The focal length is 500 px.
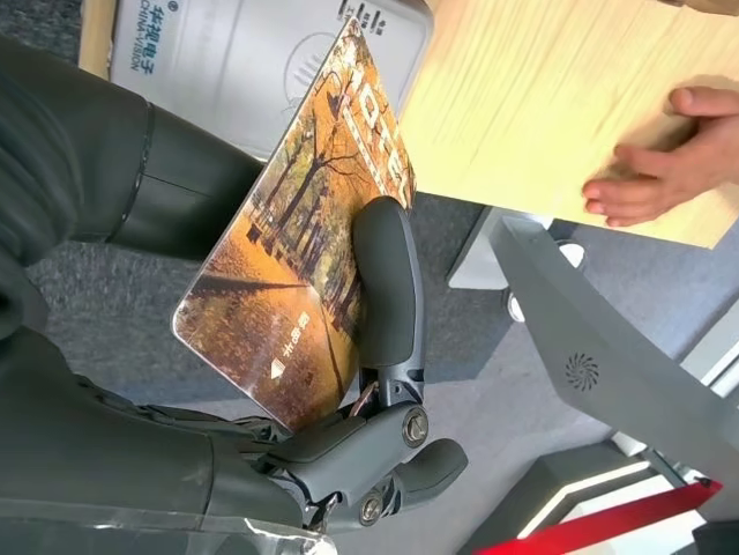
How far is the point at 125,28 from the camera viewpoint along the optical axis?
6.15 inches

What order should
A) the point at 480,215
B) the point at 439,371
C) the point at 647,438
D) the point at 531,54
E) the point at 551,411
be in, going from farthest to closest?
the point at 551,411, the point at 439,371, the point at 480,215, the point at 647,438, the point at 531,54

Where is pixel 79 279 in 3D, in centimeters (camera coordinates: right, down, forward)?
(-62.8, 0.4, 106.9)

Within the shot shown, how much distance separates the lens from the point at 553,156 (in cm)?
32.6

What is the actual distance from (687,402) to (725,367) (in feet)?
7.762

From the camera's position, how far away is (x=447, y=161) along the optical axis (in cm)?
29.0

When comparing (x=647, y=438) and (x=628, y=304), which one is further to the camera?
(x=628, y=304)

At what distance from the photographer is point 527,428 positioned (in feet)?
8.938

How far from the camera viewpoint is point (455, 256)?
1520mm

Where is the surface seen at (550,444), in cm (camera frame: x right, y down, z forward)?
(112.0, 103.6, 305.5)

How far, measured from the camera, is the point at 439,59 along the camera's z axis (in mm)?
247

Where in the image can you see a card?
[303, 265]

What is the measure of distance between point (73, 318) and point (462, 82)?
1.151m

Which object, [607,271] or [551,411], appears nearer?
[607,271]

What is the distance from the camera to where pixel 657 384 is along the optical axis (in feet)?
3.380

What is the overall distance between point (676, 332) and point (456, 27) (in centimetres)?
298.1

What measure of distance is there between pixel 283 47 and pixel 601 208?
0.932 feet

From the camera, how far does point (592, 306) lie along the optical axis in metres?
1.246
